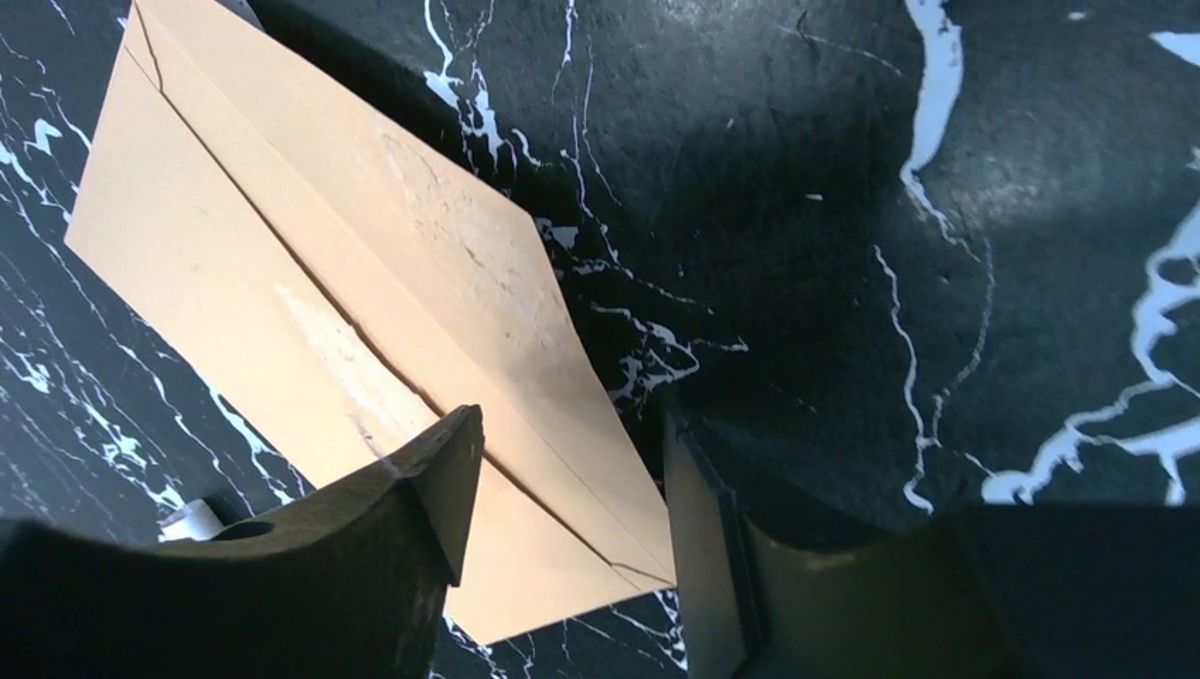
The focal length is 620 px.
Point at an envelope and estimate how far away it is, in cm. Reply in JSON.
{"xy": [336, 272], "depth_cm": 18.0}
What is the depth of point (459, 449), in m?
0.12
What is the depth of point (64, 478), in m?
0.34
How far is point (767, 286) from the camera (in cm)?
13.4
